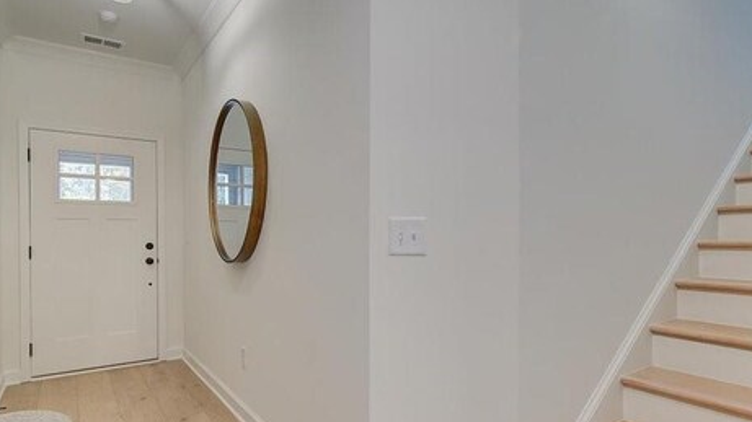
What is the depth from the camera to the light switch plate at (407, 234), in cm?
159.2
